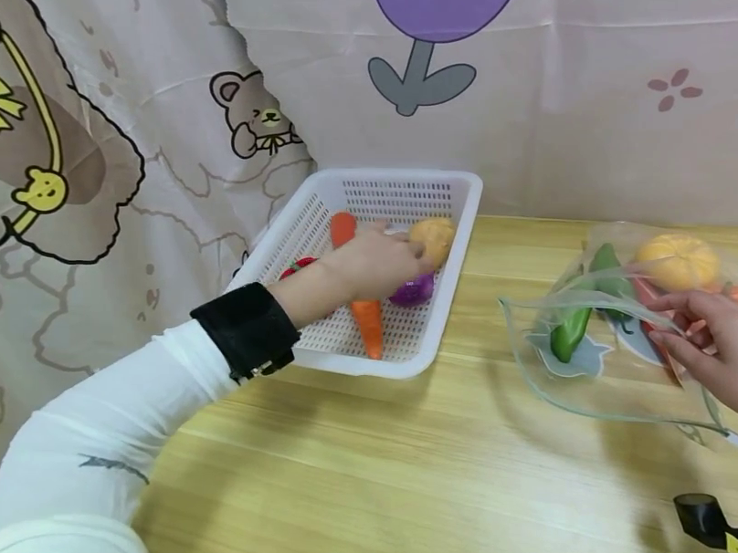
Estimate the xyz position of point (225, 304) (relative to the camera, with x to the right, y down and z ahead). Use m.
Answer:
(-0.105, 0.024, 0.324)

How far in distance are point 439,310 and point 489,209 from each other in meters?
0.28

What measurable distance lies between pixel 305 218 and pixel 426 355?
32.5cm

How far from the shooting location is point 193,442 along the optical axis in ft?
1.62

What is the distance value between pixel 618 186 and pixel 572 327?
230 millimetres

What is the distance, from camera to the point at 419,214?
0.64 m

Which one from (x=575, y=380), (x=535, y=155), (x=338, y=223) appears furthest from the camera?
(x=338, y=223)

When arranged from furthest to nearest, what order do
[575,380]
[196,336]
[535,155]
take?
[535,155]
[575,380]
[196,336]

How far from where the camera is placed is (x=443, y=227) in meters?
0.57

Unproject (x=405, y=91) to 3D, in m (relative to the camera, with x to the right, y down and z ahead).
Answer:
(0.043, -0.238, 0.488)

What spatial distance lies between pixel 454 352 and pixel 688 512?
27.6 cm

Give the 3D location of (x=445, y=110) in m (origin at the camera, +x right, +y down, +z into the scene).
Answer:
(0.093, -0.219, 0.496)

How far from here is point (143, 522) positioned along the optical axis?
451mm

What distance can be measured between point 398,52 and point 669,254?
1.290 ft

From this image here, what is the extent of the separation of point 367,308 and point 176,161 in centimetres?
30.1

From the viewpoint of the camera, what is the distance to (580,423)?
0.41 metres

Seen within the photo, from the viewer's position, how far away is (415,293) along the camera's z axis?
1.744 ft

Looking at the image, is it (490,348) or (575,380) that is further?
(490,348)

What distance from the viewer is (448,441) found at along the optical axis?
43.1 cm

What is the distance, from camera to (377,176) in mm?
629

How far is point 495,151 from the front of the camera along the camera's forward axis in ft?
1.74

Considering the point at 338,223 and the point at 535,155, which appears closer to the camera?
the point at 535,155
